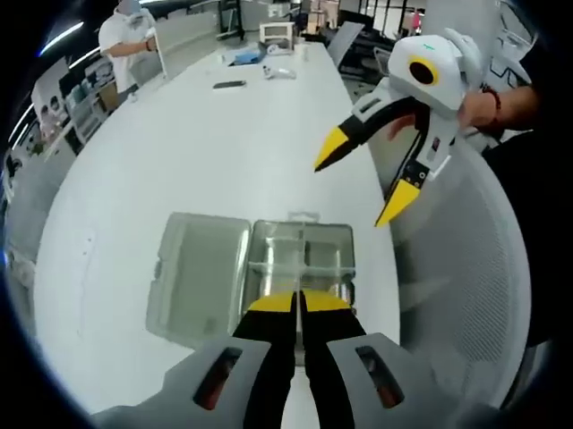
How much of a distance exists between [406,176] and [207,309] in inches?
9.55

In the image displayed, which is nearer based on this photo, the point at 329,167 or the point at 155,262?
the point at 155,262

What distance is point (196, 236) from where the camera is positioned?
219 mm

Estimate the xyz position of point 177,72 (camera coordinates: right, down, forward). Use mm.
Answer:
(-642, -742, 694)

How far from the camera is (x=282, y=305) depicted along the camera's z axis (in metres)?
0.09

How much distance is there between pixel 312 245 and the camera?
0.25 m

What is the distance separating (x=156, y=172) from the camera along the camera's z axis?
0.32 meters

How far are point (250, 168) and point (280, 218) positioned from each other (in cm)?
11.4

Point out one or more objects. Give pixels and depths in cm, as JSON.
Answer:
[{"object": "dark phone", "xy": [230, 85], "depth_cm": 52.0}, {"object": "lid", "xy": [197, 273], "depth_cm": 19.7}, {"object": "box", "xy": [304, 255], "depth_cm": 24.4}]

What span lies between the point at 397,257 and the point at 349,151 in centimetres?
17.7

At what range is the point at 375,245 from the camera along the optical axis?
0.26 m

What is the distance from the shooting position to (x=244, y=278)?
0.607 feet

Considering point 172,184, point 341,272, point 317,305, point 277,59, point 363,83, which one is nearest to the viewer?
point 317,305

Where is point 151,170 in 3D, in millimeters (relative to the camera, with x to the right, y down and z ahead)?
(-313, -82, 324)

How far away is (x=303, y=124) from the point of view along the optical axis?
1.297ft

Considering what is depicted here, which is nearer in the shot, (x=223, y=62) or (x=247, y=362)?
(x=247, y=362)

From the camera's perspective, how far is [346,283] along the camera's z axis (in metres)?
0.19

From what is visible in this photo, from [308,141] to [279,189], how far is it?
131 mm
